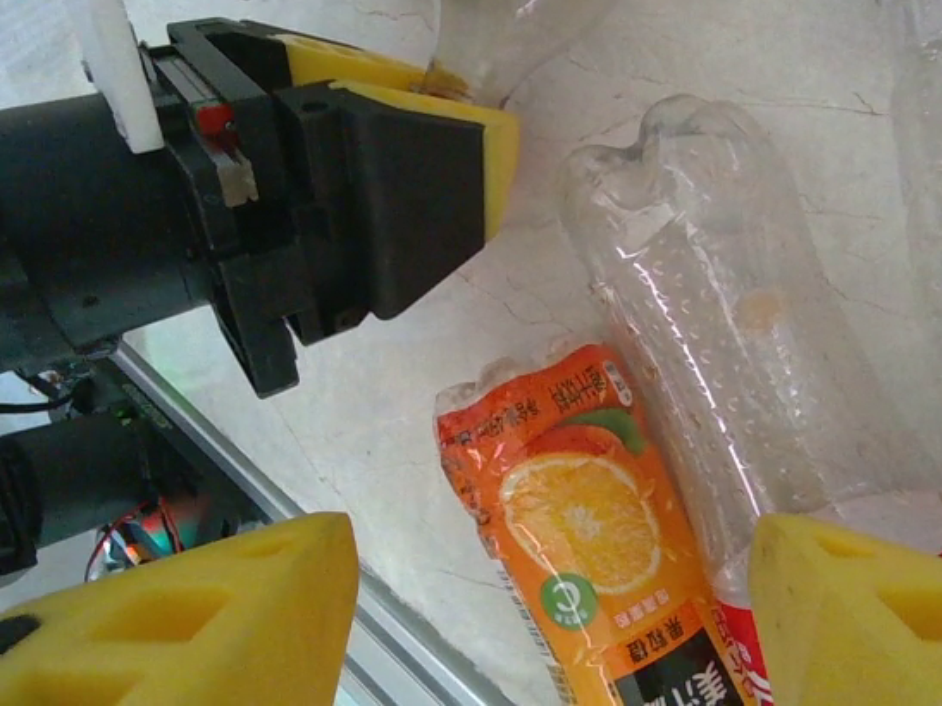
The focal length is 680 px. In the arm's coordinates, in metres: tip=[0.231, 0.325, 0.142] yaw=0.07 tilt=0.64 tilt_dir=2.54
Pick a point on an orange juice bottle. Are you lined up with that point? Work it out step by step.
Orange juice bottle: pixel (594, 532)
Spot straight below the gripper: (715, 421)
Gap right in the picture: about -0.033 m
Gap up in the picture: about -0.036 m
Picture right, in the arm's axes = (cos(yaw), sin(yaw)) = (cos(0.07), sin(0.07)) = (0.998, 0.070)
Picture up, in the arm's axes = (-sin(yaw), cos(yaw)) = (-0.070, 0.998)
Move = gap right * picture right + gap up * picture up = -0.033 * (0.998, 0.070) + (-0.036) * (-0.070, 0.998) = (-0.030, -0.038) m
New position = tip + move = (0.231, 0.325) + (-0.030, -0.038) = (0.201, 0.287) m
Distance to move = sqrt((-0.030)^2 + (-0.038)^2) = 0.048 m
Lined up (within 0.02 m)? 0.048 >= 0.02, so no
